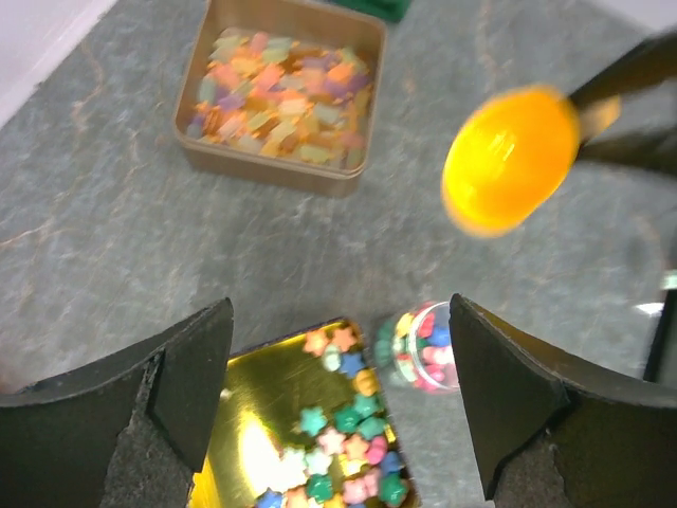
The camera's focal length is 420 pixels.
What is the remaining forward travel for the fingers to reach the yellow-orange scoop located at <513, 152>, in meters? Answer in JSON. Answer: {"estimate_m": 0.106}
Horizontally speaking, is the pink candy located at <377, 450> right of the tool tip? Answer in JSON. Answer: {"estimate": true}
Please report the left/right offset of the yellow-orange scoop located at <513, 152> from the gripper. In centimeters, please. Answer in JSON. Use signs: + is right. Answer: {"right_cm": 9.4}
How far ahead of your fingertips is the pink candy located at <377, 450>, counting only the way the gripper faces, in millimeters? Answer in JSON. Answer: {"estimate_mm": 19}
